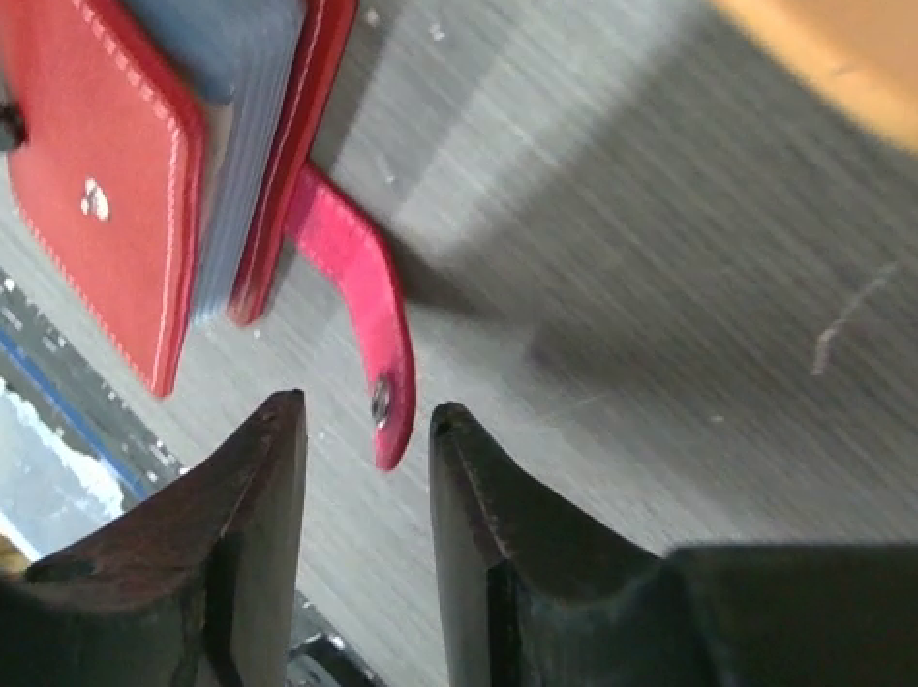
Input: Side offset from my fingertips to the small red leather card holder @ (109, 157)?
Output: Estimate: 4.2 centimeters left.
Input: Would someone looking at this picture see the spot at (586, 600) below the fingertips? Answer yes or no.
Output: Yes.
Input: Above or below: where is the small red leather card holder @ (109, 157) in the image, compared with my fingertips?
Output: The small red leather card holder @ (109, 157) appears above the fingertips in the image.
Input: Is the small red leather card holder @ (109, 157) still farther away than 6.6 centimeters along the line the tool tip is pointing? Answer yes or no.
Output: no
